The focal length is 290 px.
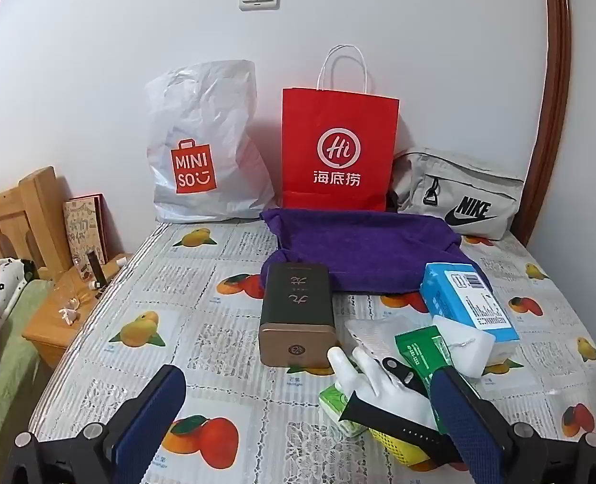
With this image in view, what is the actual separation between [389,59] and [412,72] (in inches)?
2.49

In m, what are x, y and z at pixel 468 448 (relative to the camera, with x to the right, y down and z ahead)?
(0.054, 0.063, 0.063)

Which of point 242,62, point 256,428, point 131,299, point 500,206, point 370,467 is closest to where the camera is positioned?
point 370,467

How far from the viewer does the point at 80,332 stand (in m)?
0.327

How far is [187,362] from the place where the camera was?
303 mm

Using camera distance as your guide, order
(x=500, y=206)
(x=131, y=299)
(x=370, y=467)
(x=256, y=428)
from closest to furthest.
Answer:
(x=370, y=467) < (x=256, y=428) < (x=131, y=299) < (x=500, y=206)

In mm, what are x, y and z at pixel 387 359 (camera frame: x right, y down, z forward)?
(91, 117, 269)

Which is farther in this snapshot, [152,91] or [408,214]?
[408,214]

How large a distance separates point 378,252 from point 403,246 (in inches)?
2.42

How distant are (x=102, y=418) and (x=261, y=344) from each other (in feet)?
0.680

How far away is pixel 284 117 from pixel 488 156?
55.7cm

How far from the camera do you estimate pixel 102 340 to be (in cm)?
31.7

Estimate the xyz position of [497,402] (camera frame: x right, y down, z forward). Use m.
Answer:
(0.241, 0.184, 0.251)

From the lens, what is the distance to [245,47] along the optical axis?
1.842 feet

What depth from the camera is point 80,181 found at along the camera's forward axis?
0.706 m

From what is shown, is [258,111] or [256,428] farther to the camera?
[258,111]

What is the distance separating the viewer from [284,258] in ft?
1.423

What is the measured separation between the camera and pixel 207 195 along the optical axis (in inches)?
21.11

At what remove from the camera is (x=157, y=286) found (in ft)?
1.377

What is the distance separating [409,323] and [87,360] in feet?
1.445

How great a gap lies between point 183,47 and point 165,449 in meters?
0.768

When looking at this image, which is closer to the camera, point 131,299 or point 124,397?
point 124,397

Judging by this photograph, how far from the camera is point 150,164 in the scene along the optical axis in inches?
21.32
